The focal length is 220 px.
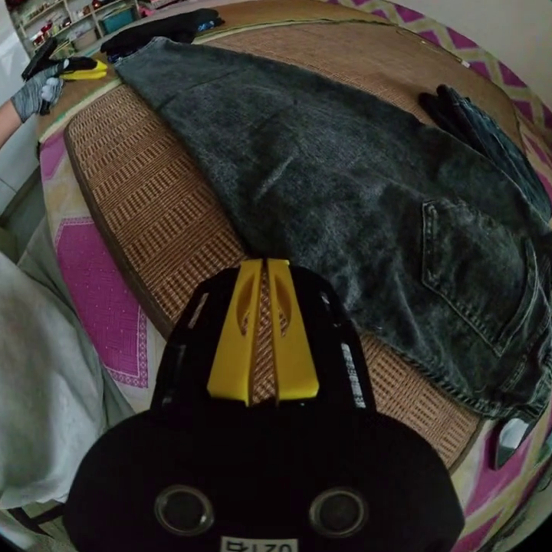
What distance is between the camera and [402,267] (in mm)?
224

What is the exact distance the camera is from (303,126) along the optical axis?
279mm

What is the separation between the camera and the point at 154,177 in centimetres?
25.9

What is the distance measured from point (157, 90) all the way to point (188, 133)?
24.2 centimetres

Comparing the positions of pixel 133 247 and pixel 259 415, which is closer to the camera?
pixel 259 415

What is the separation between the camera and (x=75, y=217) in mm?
255

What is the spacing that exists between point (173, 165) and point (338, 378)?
0.32 m

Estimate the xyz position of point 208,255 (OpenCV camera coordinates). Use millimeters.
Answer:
(-74, -22, 228)

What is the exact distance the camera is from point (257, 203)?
0.23 m

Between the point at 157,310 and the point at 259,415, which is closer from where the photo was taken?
the point at 259,415

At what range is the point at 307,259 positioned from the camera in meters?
0.21

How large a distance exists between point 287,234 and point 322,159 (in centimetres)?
12.9

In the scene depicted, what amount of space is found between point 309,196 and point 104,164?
13.46 inches

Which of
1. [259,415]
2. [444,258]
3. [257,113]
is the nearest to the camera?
[259,415]

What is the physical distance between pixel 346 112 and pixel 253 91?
178mm

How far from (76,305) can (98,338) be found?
0.219 ft

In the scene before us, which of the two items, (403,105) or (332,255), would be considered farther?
(403,105)

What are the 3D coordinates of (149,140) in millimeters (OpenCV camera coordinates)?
(-210, -223, 282)

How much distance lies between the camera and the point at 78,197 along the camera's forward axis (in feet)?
0.86

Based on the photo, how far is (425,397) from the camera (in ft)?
0.63

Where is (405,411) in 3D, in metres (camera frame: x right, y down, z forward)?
(0.141, 0.149, 0.189)

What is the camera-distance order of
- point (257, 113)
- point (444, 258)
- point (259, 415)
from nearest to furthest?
1. point (259, 415)
2. point (444, 258)
3. point (257, 113)

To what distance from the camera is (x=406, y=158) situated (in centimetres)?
28.1
